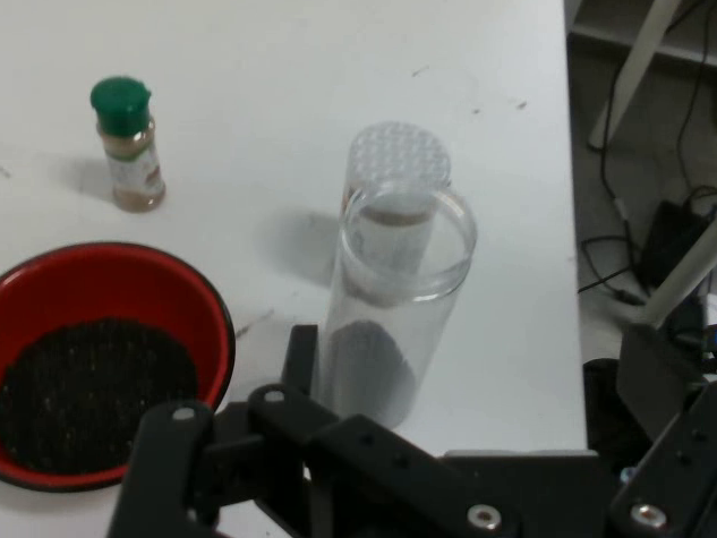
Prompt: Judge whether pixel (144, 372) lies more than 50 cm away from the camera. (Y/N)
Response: N

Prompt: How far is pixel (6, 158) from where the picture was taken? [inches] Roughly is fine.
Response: 21

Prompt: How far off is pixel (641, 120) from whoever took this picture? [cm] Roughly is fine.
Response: 150

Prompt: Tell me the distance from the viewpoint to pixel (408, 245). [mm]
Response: 326

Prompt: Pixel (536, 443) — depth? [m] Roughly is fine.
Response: 0.45

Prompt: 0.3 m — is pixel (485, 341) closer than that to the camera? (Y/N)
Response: N

